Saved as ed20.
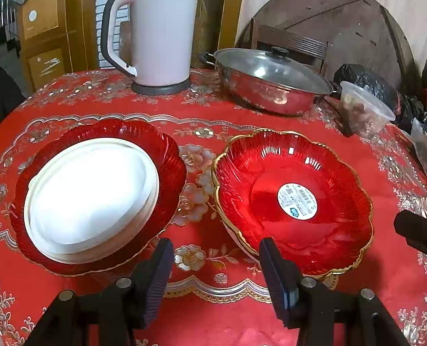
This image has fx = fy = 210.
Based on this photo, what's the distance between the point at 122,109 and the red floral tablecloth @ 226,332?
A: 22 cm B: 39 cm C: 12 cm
B
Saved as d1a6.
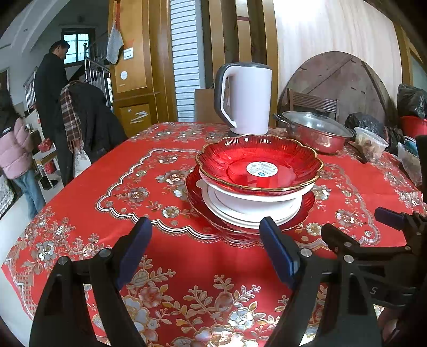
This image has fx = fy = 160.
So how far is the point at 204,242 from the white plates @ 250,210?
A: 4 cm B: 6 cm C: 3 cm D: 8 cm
D
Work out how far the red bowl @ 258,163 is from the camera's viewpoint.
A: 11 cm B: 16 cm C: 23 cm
C
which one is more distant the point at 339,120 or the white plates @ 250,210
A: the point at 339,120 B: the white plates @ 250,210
A
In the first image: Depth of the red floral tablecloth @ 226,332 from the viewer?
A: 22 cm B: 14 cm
B
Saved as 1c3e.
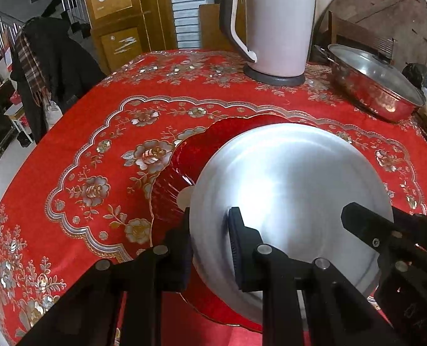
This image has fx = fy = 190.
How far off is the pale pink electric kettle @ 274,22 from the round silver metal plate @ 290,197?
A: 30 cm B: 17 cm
A
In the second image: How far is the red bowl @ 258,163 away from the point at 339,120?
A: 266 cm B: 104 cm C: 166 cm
B
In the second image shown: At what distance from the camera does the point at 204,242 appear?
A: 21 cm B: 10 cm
A
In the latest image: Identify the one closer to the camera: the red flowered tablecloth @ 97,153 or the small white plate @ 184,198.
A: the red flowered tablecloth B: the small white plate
B
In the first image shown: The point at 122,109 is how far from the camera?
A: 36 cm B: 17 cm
A
